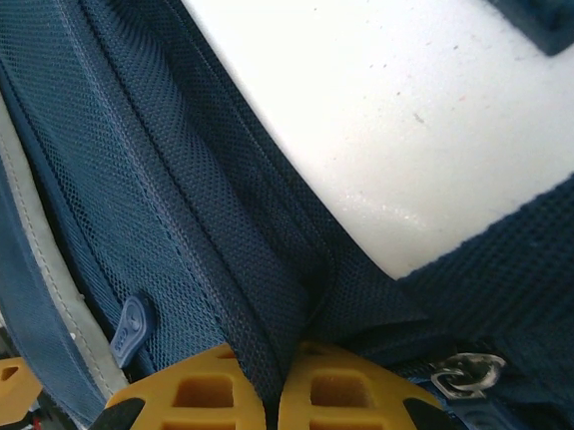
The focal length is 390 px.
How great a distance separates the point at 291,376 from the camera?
0.071 m

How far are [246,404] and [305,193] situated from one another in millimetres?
40

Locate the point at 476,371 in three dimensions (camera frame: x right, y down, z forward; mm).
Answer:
(38, 31, 79)

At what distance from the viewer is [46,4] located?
85 millimetres

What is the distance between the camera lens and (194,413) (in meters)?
0.060

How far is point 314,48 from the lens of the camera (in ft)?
0.204

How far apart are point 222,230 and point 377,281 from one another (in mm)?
34

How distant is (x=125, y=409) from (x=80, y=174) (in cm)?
6.2

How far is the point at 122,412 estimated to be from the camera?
59 mm

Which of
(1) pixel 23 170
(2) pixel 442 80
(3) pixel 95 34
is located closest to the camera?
(2) pixel 442 80

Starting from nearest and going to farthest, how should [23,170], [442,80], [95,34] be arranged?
[442,80] < [95,34] < [23,170]

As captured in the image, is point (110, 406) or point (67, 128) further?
point (67, 128)

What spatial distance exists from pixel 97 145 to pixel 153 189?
2.7 cm

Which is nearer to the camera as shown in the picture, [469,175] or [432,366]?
[469,175]

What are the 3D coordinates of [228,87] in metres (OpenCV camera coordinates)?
(-0.012, -0.027, 0.081)

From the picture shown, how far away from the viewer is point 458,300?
2.65 inches

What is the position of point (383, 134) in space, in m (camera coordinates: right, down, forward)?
(0.015, -0.012, 0.061)

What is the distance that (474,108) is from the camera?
53 millimetres

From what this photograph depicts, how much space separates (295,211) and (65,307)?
0.082 meters

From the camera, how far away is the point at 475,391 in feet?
0.264

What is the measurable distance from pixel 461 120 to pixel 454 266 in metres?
0.024

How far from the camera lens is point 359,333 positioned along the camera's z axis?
8.8cm

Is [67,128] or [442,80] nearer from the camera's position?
[442,80]
